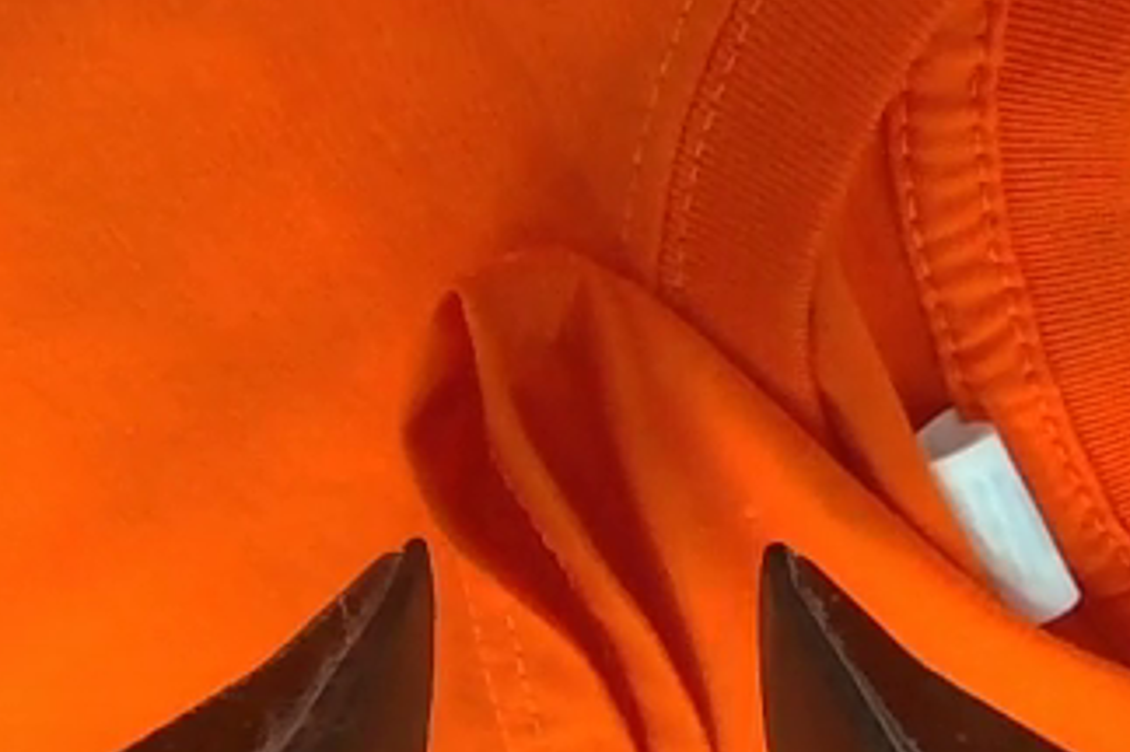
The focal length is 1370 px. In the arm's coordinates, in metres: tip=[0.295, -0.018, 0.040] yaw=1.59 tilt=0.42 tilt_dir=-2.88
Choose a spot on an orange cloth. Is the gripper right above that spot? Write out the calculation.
Orange cloth: at (201, 78)
Going straight down, the gripper lands at: (605, 515)
Gap right in the image: about -0.046 m
Gap up in the image: about 0.049 m
Image right, in the arm's axes = (cos(yaw), sin(yaw)) = (cos(1.59), sin(1.59)) = (-0.019, 1.000)
Image up, in the arm's axes = (-sin(yaw), cos(yaw)) = (-1.000, -0.019)
Move = gap right * image right + gap up * image up = -0.046 * (-0.019, 1.000) + 0.049 * (-1.000, -0.019) = (-0.048, -0.047) m
Target = tip + move = (0.295, -0.018) + (-0.048, -0.047) = (0.247, -0.065) m
Distance to move = sqrt((-0.048)^2 + (-0.047)^2) = 0.067 m
Lined up (within 0.02 m)? 0.067 >= 0.02, so no
